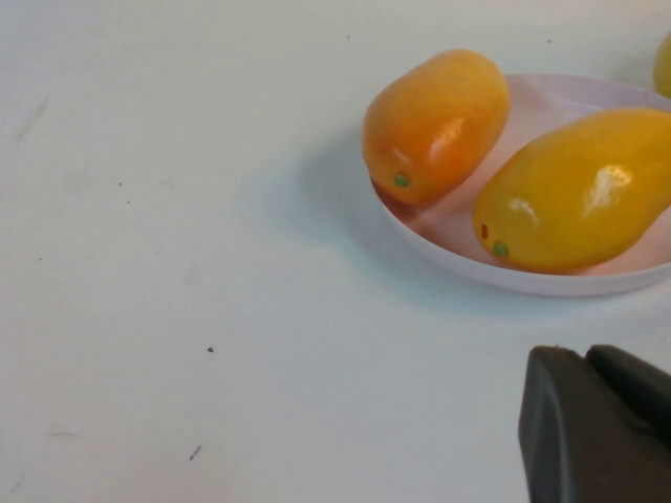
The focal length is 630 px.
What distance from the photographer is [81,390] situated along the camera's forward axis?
27.5 centimetres

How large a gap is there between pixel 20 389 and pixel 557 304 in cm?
23.8

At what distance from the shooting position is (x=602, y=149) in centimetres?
26.5

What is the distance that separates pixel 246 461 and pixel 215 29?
435 mm

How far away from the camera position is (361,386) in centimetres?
26.0

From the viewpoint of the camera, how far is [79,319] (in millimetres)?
308

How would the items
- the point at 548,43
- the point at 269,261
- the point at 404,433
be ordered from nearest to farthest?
the point at 404,433 → the point at 269,261 → the point at 548,43

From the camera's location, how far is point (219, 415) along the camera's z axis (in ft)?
0.842

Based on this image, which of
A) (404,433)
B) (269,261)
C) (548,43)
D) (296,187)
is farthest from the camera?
(548,43)

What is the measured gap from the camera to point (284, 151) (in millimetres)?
402

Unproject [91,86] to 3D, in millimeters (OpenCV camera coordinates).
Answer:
(-189, -137, 503)

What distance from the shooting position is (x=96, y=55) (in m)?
0.550

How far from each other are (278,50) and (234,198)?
0.200 m

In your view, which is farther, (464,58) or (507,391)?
(464,58)

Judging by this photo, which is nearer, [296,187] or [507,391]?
[507,391]

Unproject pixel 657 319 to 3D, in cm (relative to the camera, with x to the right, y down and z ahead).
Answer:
(13.8, 2.5, 26.9)

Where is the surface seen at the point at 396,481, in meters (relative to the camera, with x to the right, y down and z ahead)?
(0.023, 0.079, 0.227)

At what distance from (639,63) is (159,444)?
39.3cm

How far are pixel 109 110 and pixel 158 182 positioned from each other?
0.115 metres

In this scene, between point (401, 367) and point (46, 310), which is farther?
point (46, 310)

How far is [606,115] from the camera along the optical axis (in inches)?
11.60

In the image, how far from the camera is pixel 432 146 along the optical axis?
0.976ft

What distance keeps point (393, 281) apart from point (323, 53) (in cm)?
26.8
